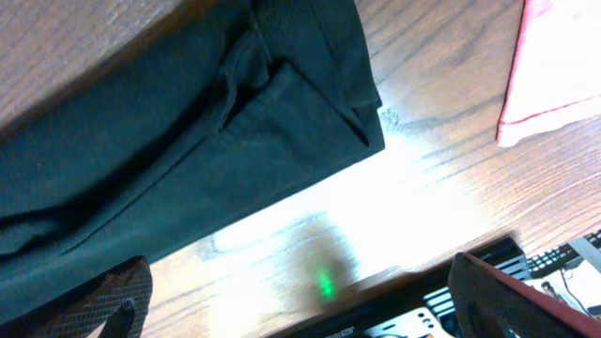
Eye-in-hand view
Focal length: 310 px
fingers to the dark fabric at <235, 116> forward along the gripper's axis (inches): 3.7
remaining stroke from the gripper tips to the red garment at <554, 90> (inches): 5.0
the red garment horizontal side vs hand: right
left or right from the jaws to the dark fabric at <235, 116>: left
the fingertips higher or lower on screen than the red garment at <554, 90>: lower
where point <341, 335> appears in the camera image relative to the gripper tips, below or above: below
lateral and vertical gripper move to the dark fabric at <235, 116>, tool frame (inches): left 1.4, up 1.1
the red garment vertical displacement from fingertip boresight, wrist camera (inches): up 1.4
